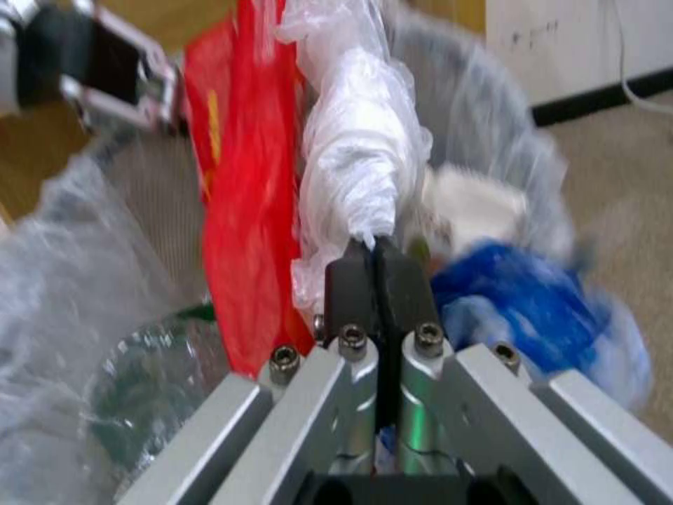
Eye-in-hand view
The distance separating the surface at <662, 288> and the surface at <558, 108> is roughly 51.8 cm.
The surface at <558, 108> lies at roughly 90.3 cm from the camera.
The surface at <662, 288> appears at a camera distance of 51.6 cm.
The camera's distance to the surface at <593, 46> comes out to 84.8 cm.
